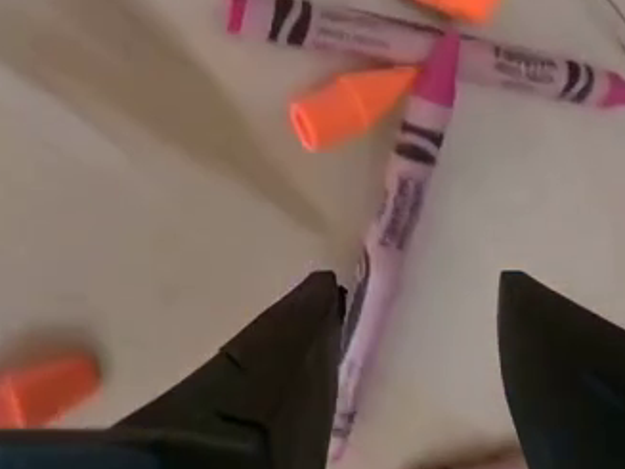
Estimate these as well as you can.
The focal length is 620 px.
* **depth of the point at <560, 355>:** 77 mm.
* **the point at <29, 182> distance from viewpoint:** 112 mm.
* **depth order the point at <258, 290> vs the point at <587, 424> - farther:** The point at <258, 290>.
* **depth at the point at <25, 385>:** 119 mm.
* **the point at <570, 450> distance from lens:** 76 mm.
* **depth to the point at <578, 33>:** 126 mm.
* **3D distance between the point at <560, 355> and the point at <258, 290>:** 66 mm.
